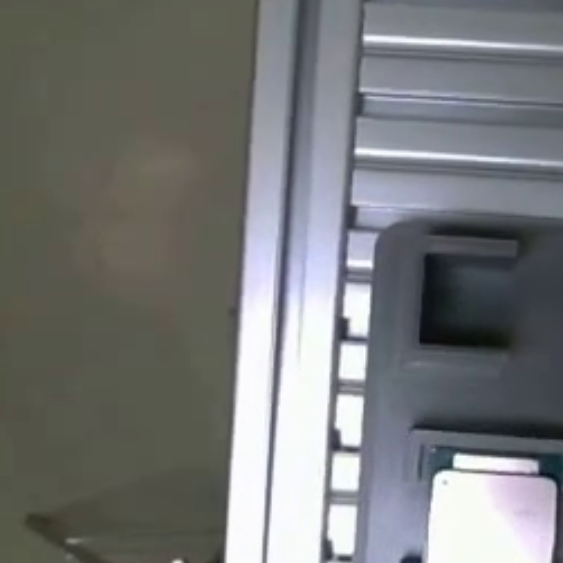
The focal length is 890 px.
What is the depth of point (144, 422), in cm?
119.0
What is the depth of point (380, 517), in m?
0.306
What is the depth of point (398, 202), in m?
0.309
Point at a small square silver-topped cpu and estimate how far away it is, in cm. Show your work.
Location: (492, 521)
Edges: (430, 533), (555, 540)
Apparent size = sqrt((555 - 430)^2 + (540 - 533)^2) = 125 px
True size: about 4.1 cm
Distance from the camera = focal length * true size / apparent size = 890 * 4.1 / 125 = 29.2 cm
